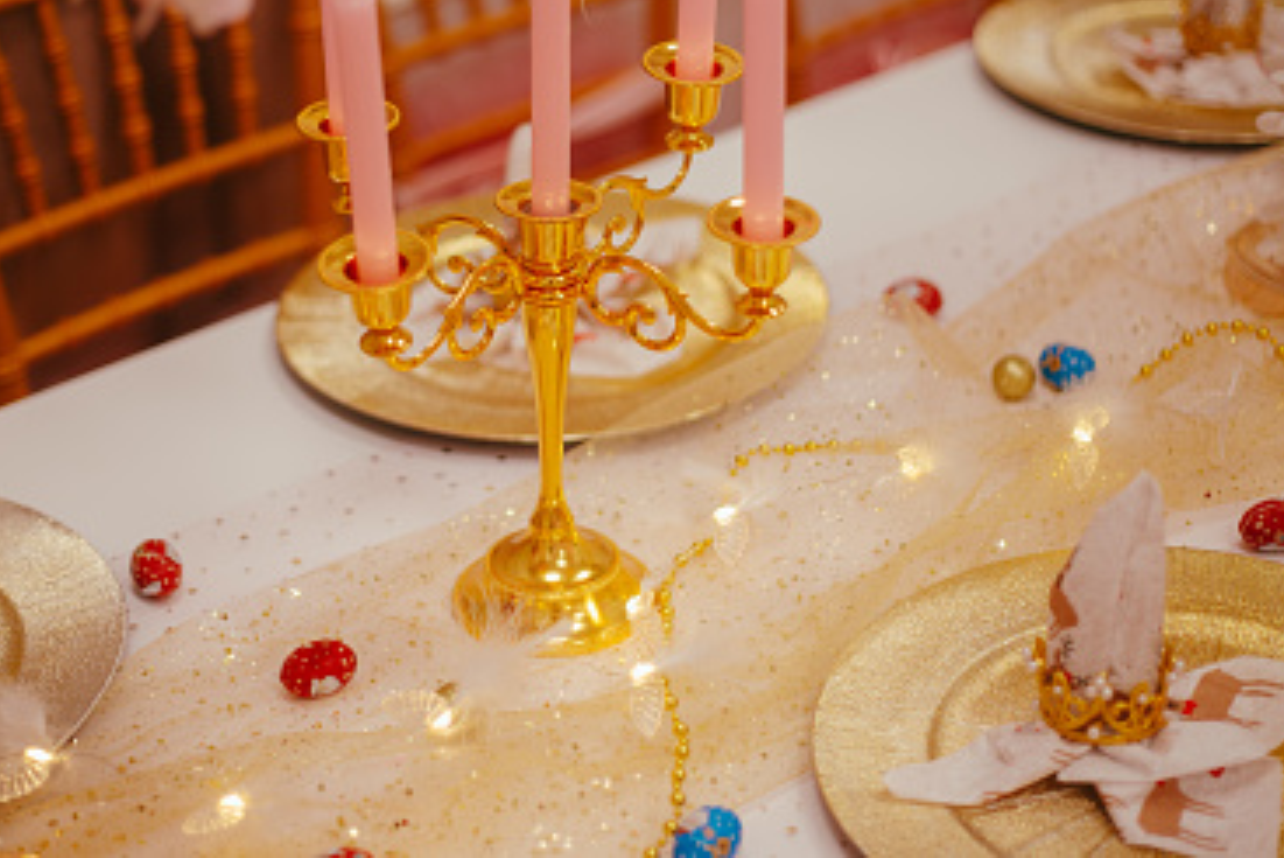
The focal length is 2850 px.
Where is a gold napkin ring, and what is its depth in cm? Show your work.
Location: (1100, 709)
Edge pixels: (1037, 695), (1163, 712)
Size in pixels = sqrt((1163 - 1037)**2 + (712 - 695)**2) = 127 px
Actual size ~ 5.8 cm
Depth = focal length * actual size / size in pixels = 2850 * 5.8 / 127 = 130.2 cm
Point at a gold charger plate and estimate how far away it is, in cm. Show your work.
Location: (509, 383)
Edge pixels: (292, 369), (816, 341)
Size in pixels = sqrt((816 - 292)**2 + (369 - 341)**2) = 525 px
Actual size ~ 29.8 cm
Depth = focal length * actual size / size in pixels = 2850 * 29.8 / 525 = 161.8 cm
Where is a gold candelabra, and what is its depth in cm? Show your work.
Location: (547, 309)
Edge pixels: (505, 625), (652, 50)
Size in pixels = sqrt((652 - 505)**2 + (625 - 50)**2) = 593 px
Actual size ~ 29.1 cm
Depth = focal length * actual size / size in pixels = 2850 * 29.1 / 593 = 139.9 cm
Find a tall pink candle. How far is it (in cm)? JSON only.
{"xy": [365, 127], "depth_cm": 124.8}
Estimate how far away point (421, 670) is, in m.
1.405
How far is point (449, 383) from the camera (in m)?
1.621
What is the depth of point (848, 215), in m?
1.821
